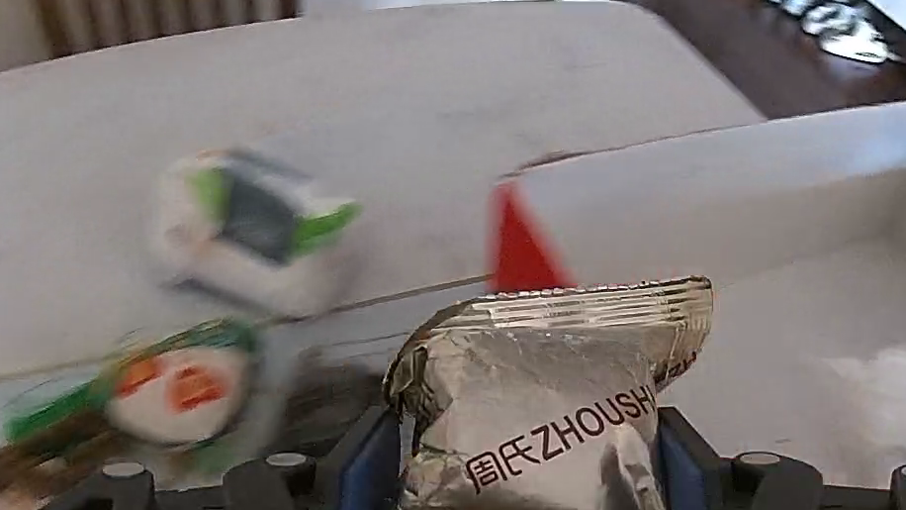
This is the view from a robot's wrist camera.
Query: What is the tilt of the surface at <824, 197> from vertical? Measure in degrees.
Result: 3 degrees.
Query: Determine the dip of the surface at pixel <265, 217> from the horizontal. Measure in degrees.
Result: 61 degrees.
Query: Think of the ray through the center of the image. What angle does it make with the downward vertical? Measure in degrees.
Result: 43 degrees.
